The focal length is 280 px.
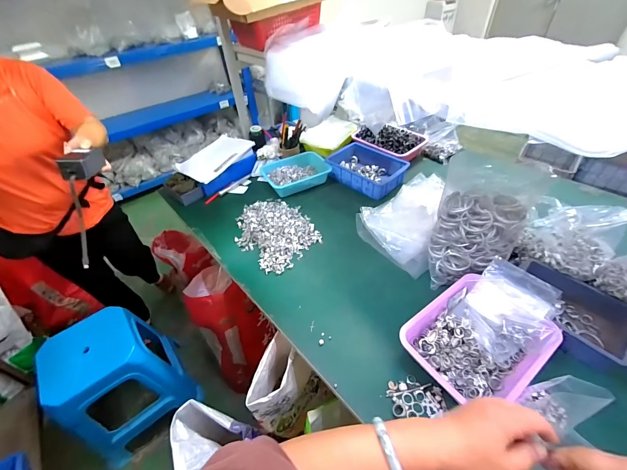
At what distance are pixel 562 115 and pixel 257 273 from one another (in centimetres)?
140.9

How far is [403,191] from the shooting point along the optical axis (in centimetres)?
101.5

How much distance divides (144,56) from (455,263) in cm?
253.3

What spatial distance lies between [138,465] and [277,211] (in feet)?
3.81

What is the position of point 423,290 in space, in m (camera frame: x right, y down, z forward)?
(0.309, 0.157, 0.793)

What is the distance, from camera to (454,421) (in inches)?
11.49

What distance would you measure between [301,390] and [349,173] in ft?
2.56

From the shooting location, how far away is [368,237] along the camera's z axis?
91.9cm

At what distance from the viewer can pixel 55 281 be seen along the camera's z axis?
1.38 meters

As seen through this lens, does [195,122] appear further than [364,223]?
Yes

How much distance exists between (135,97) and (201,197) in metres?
1.73

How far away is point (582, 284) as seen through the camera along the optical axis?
0.69 metres

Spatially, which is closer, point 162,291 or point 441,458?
point 441,458

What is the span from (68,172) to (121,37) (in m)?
2.08

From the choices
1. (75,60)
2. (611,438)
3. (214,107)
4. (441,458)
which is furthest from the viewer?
(214,107)

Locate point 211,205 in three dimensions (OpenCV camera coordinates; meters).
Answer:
(-0.410, -0.118, 1.125)

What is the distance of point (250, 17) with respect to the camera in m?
0.78

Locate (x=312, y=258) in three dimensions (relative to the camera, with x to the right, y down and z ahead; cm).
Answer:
(-0.2, 7.6, 89.9)

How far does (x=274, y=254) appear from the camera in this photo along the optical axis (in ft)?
2.90

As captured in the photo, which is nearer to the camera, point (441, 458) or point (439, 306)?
point (441, 458)

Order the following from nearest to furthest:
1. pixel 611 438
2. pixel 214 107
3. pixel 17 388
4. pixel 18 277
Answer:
pixel 611 438, pixel 17 388, pixel 18 277, pixel 214 107

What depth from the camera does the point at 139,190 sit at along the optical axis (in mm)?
2311

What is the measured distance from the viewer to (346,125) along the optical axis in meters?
1.40
